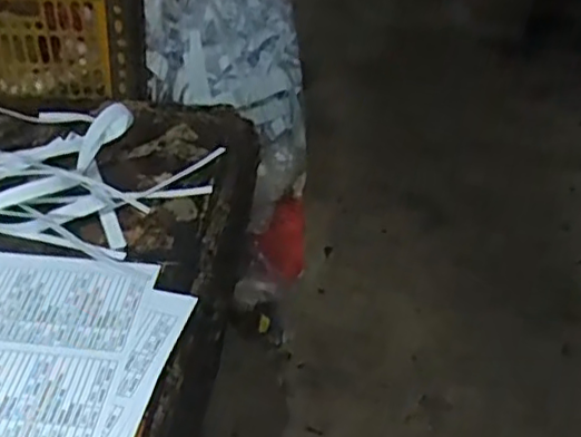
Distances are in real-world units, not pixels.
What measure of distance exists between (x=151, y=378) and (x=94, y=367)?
4.7 cm

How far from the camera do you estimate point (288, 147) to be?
105.1 centimetres

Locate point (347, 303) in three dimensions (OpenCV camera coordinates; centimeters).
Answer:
(13.7, 20.7, 176.6)

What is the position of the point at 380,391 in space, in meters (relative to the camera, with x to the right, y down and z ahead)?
(0.182, 0.352, 1.471)

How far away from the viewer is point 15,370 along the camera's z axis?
541 millimetres

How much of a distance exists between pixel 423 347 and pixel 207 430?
0.52m

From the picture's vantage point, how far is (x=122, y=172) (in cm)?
76.2

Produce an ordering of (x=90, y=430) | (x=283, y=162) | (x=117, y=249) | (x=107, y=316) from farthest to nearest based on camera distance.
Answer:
1. (x=283, y=162)
2. (x=117, y=249)
3. (x=107, y=316)
4. (x=90, y=430)

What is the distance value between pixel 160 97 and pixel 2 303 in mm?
453

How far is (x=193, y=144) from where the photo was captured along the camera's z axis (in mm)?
792

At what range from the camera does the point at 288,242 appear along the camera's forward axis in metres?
1.06

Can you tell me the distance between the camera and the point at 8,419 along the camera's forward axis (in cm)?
50.3

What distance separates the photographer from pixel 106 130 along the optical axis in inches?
30.25

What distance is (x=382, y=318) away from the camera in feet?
5.64

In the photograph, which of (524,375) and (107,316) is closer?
(107,316)

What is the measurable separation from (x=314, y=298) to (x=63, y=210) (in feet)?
3.78

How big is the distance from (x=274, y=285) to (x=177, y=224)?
40.2cm

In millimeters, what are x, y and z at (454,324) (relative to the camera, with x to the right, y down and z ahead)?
(368, 241, 1661)

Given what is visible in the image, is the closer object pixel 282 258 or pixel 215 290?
pixel 215 290

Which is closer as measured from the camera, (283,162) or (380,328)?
(283,162)

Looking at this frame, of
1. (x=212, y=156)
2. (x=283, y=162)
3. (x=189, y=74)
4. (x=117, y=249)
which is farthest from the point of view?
(x=283, y=162)

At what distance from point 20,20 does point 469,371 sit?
1.13 meters

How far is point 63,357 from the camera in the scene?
0.55 m
